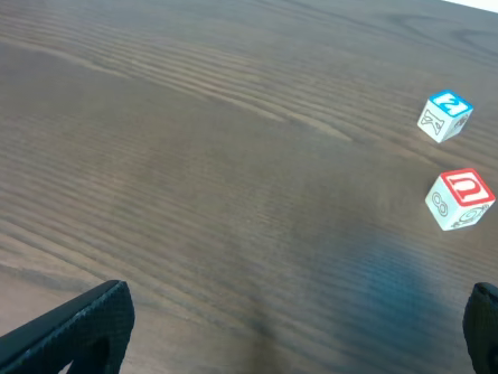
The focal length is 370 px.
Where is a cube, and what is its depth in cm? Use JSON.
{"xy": [461, 196], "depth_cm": 24.6}
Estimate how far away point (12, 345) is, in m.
0.061
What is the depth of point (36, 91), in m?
0.320
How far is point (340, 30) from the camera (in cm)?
44.0
